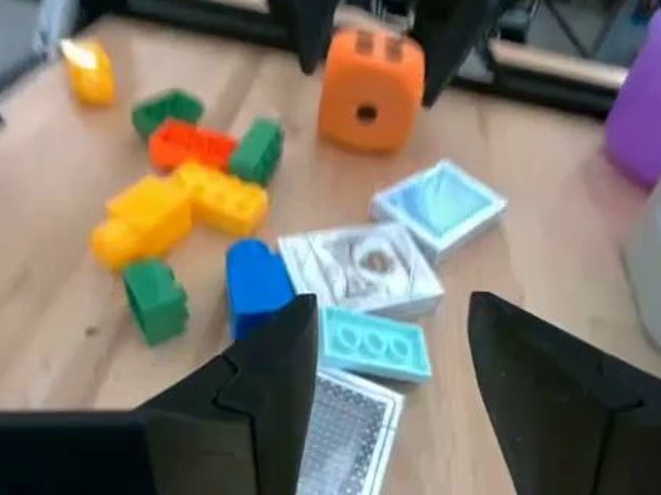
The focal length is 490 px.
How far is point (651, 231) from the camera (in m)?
0.35
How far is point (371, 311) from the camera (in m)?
0.28
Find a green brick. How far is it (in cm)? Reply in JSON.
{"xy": [154, 292], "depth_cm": 24.5}
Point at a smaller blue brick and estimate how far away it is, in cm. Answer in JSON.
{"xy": [370, 344], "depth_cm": 26.5}
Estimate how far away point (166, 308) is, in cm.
24.5
